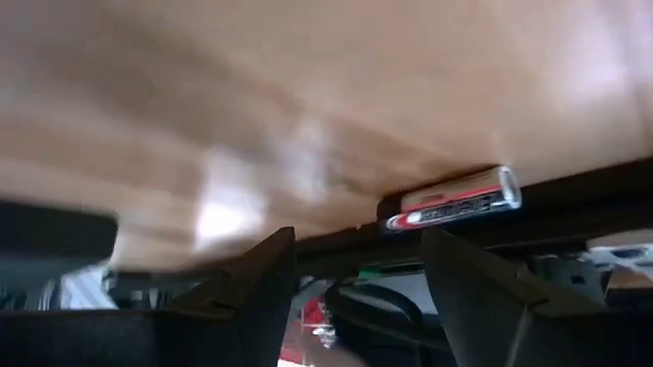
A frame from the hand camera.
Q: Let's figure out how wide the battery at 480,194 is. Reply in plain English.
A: To fit around the battery at 480,194, the fingers should spread 0.5 inches.
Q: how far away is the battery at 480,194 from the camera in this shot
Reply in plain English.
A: The battery at 480,194 appears at a camera distance of 4.2 inches.
